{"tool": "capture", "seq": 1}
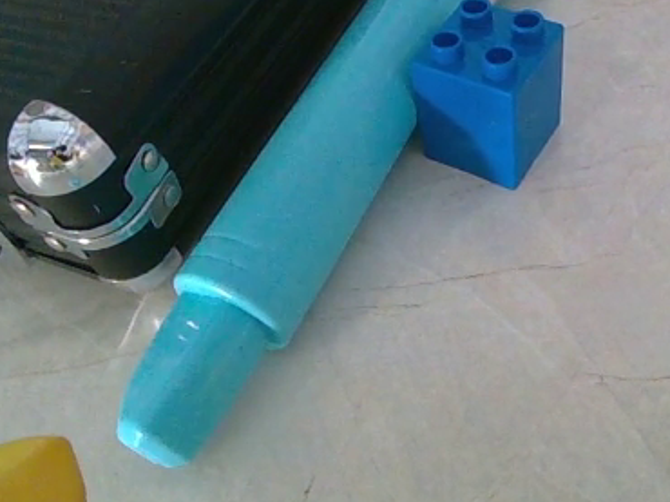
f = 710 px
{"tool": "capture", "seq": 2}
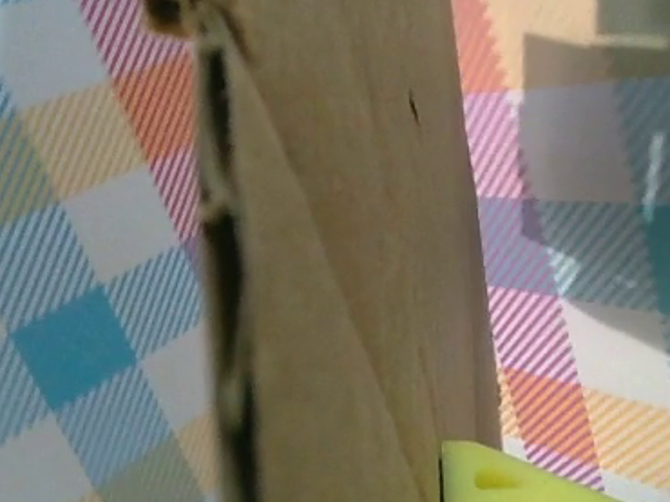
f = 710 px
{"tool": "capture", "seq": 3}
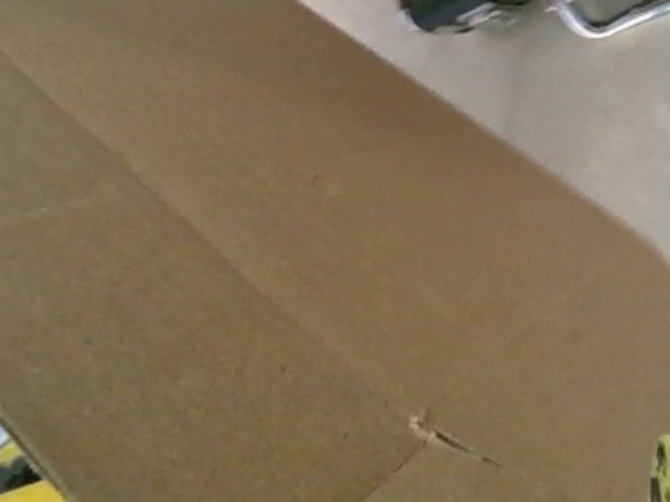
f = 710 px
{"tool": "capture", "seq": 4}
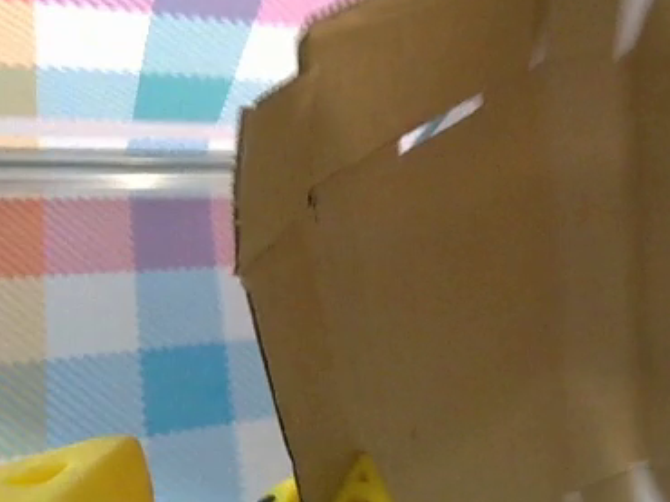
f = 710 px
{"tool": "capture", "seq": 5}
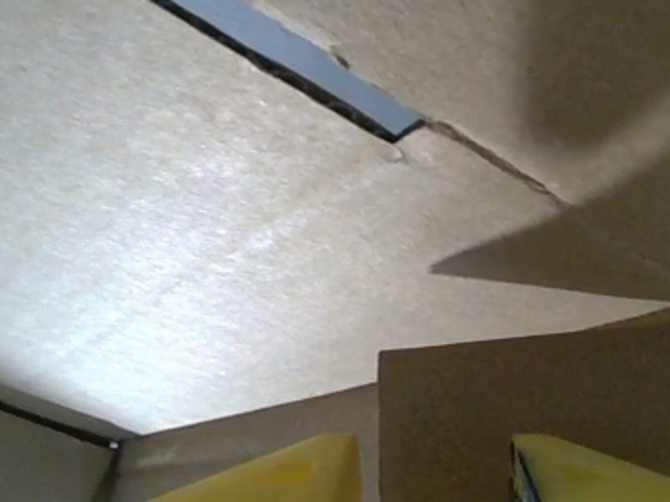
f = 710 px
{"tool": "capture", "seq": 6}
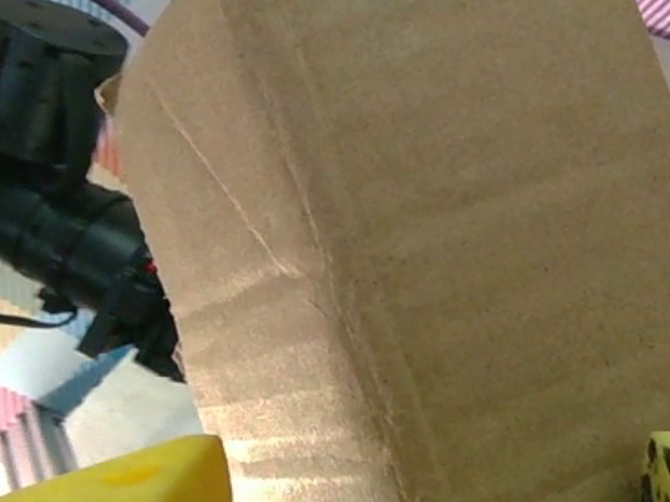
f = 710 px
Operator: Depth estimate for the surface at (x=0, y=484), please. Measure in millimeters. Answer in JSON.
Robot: {"result_mm": 838}
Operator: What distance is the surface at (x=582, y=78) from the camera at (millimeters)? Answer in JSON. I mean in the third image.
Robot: {"result_mm": 424}
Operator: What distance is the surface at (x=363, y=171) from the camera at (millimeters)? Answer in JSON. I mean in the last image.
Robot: {"result_mm": 95}
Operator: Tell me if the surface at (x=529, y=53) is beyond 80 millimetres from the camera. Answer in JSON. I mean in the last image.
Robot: {"result": true}
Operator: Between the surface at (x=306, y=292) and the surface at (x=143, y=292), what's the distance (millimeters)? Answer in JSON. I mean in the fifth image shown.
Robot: {"result_mm": 39}
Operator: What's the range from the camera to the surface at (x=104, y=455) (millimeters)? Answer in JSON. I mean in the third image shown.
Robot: {"result_mm": 83}
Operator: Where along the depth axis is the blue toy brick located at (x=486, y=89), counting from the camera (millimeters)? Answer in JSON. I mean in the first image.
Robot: {"result_mm": 180}
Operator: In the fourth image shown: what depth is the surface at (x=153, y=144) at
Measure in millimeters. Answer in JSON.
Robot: {"result_mm": 812}
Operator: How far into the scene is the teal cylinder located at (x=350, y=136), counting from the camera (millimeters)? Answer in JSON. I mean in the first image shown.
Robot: {"result_mm": 186}
